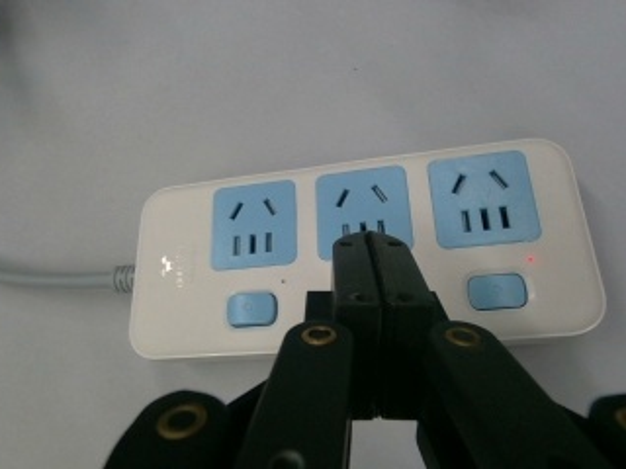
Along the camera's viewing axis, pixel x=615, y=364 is 146 millimeters out.
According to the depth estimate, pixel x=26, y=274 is 206 millimeters from the camera.
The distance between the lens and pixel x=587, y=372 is 147 millimeters.
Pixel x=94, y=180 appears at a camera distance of 229 millimeters.
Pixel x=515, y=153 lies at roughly 149 millimeters from the camera.
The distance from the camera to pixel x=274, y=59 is 226 millimeters.
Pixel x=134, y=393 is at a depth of 185 millimeters.
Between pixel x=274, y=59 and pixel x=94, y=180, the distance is 116 millimeters.
